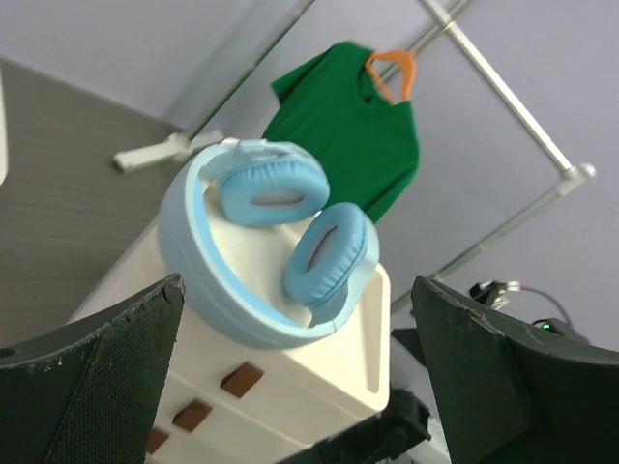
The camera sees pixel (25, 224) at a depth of 0.48 meters.
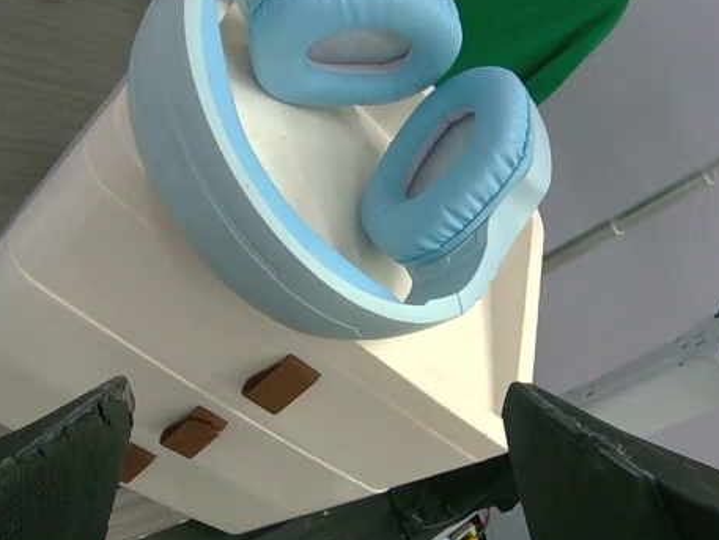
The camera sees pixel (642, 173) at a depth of 0.86 meters.
